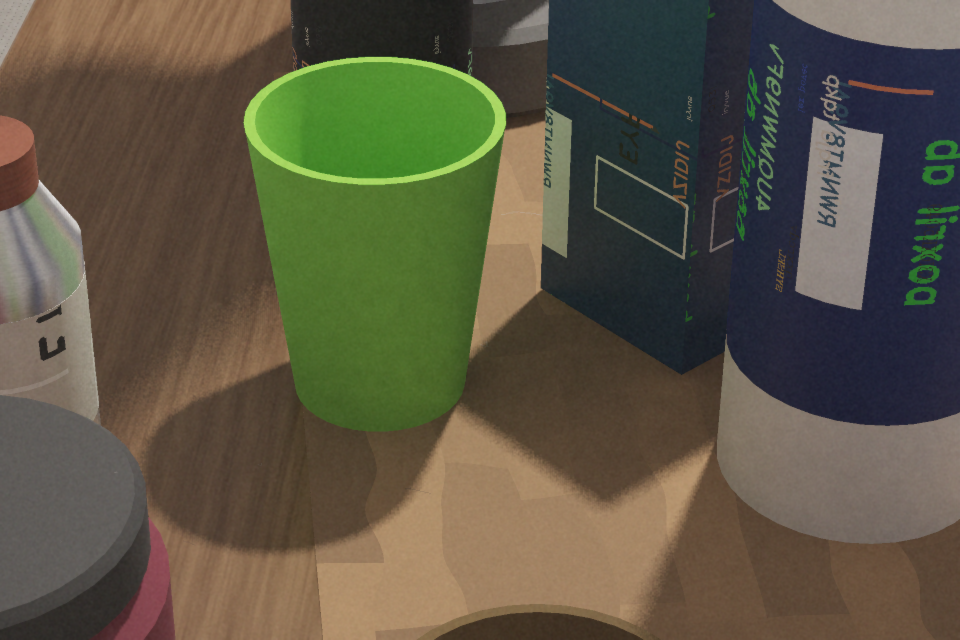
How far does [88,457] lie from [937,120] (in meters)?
0.231

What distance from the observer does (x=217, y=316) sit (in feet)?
2.322

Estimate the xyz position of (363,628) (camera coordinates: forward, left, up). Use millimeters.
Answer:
(589, 30, -80)

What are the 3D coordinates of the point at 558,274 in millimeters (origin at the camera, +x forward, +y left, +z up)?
(711, -24, 14)

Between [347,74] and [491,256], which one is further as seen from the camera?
[491,256]

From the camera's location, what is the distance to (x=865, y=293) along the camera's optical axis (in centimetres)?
57.4

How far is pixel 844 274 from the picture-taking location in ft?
1.881

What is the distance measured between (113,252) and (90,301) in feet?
0.095

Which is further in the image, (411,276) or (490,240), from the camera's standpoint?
(490,240)

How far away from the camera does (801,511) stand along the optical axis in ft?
2.029

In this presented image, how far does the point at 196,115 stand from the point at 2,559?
0.431 meters

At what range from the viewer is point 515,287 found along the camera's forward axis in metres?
0.722

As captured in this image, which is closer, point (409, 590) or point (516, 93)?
point (409, 590)

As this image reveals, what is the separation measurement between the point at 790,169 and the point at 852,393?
64 millimetres

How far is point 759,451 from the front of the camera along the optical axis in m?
0.619

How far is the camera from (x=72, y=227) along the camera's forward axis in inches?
24.04

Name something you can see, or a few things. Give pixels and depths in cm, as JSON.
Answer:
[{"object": "cup", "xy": [377, 241], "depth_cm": 61.2}]

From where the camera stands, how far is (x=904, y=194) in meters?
0.557
